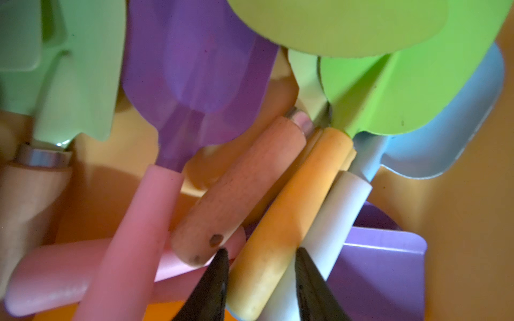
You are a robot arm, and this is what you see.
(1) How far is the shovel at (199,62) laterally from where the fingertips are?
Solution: Left 0.029 meters
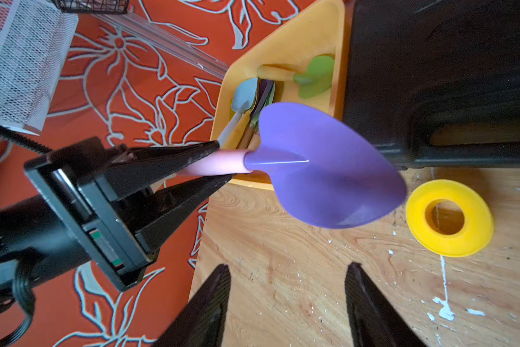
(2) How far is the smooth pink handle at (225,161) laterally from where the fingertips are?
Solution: Left 0.053 meters
